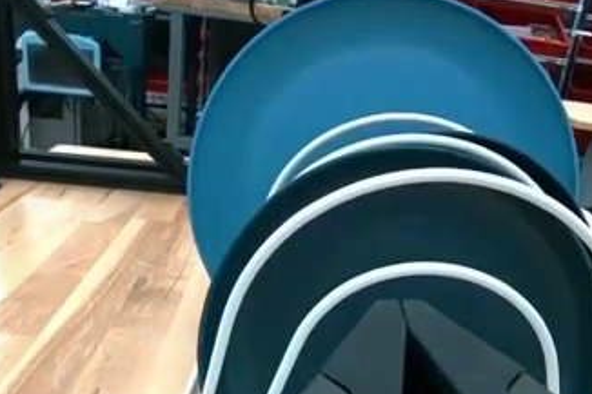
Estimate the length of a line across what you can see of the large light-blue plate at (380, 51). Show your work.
True span ~ 24.5 cm
Edges: (192, 151), (546, 75)
Apparent span = sqrt((546 - 192)**2 + (151 - 75)**2) = 362 px
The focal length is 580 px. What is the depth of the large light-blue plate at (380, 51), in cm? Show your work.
Depth = focal length * true span / apparent span = 580 * 24.5 / 362 = 39.3 cm
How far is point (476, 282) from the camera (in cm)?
24.7
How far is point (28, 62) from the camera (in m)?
2.28
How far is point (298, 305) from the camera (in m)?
0.26
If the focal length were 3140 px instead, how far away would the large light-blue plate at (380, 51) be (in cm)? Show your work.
Depth = focal length * true span / apparent span = 3140 * 24.5 / 362 = 212.5 cm
